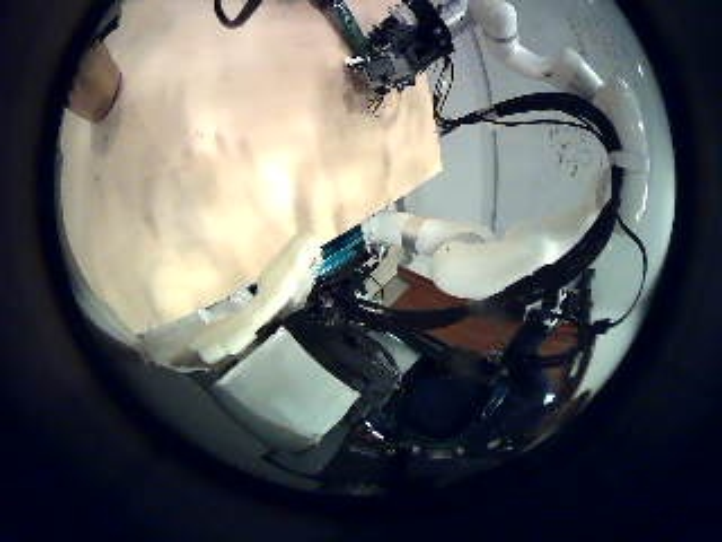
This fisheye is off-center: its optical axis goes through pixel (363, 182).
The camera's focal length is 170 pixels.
**Question:** Does the point at column 328, row 224 fall at a range of less than 20 cm from the camera?
**Answer:** no

**Question:** Please give distance of the point at column 427, row 226 from the point at column 298, row 109. Tell me briefly.
**Answer:** Around 35.6 cm, point to point.

**Question:** If I drew a straight line from the point at column 404, row 37 to the point at column 231, row 71, how long would it be? Tell me briefly.
**Answer:** My estimate is 34.3 cm.

**Question:** Farther one, the point at column 292, row 73 or the point at column 229, row 215? Tell me briefly.
**Answer:** The more distant is the point at column 292, row 73.

**Question:** Which is nearest the camera out of the point at column 231, row 71 and the point at column 404, row 37? Tell me briefly.
**Answer:** The point at column 231, row 71 is the nearer one.

**Question:** What's the depth to the point at column 427, row 226? Tell me briefly.
**Answer:** Roughly 35.4 cm from the viewpoint.

**Question:** Please tell me the depth of the point at column 298, row 109 as seen from the camera. Tell me briefly.
**Answer:** Roughly 29.6 cm.

